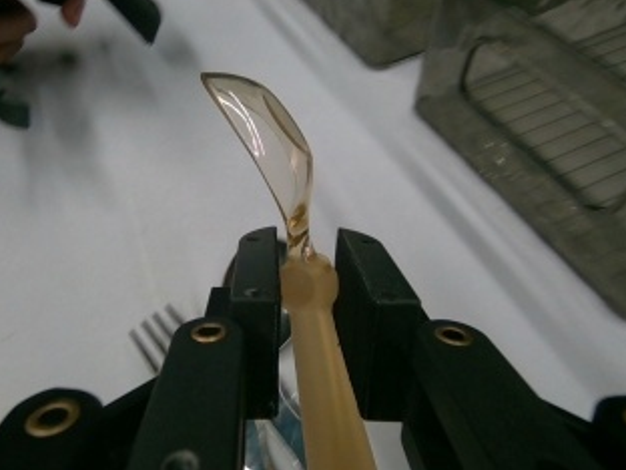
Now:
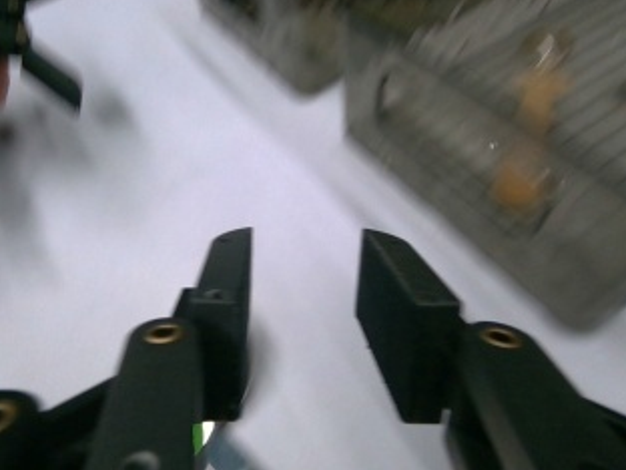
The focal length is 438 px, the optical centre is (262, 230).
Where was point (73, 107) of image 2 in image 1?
[145, 39]
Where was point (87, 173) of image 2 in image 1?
[149, 107]
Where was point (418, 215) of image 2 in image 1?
[478, 194]
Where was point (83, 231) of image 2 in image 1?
[140, 160]
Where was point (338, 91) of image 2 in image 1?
[413, 66]
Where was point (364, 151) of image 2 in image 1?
[430, 126]
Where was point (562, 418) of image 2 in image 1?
on the gripper
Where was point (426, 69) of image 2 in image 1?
[530, 38]
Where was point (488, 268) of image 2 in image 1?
[543, 251]
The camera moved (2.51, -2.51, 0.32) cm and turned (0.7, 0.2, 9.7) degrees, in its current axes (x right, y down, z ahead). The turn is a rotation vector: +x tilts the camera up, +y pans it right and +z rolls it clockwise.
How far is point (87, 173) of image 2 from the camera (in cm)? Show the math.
Match in image 1: (149, 107)
Lens distortion: small
With the camera's turn undone = (149, 107) rotated by (-0.7, -0.2, -9.7) degrees = (129, 133)
Disparity in x = 129 - 87 = 42 px
Pixels from centre = 129 - 262 = -133 px
Depth = (focal length * move right - pixels from centre * move ahead) / disparity = (438 * 2.51 - (-133) * 0.32) / 42 = (1099.38 - (-42.56)) / 42 = 1141.94 / 42 = 27.2 cm
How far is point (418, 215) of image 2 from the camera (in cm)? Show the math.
Match in image 1: (478, 194)
Lens distortion: small
With the camera's turn undone = (478, 194) rotated by (-0.7, -0.2, -9.7) degrees = (467, 164)
Disparity in y = 164 - 215 = -51 px
Pixels from centre = 164 - 230 = -66 px
Depth = (focal length * move down - pixels from centre * move ahead) / disparity = (438 * (-2.51) - (-66) * 0.32) / (-51) = (-1099.38 - (-21.12)) / (-51) = -1078.26 / (-51) = 21.1 cm
